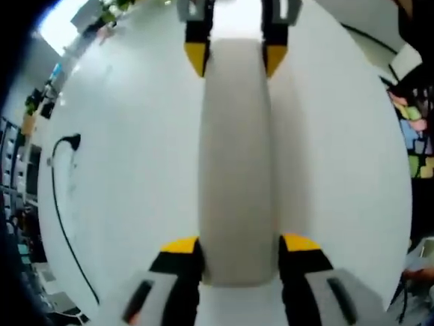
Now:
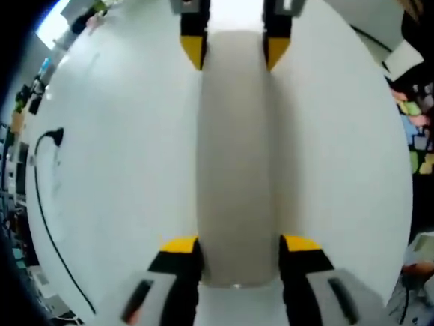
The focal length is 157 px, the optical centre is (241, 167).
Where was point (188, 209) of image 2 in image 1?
[192, 208]
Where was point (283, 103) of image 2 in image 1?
[283, 108]
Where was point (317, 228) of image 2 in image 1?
[317, 230]
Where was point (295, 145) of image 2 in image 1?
[295, 148]
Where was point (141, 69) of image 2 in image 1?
[150, 78]
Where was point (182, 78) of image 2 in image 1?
[188, 86]
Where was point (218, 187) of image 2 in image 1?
[217, 187]
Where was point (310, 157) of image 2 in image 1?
[310, 159]
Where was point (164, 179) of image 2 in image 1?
[170, 180]
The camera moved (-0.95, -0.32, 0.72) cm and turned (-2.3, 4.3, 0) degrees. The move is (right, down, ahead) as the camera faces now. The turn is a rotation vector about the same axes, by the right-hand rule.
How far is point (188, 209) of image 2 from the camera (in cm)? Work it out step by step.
Match in image 1: (192, 208)
Lens distortion: too large to triangulate
Depth ≈ 12.3 cm
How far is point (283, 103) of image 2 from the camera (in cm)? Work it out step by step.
Match in image 1: (283, 108)
Lens distortion: too large to triangulate
Depth ≈ 13.7 cm
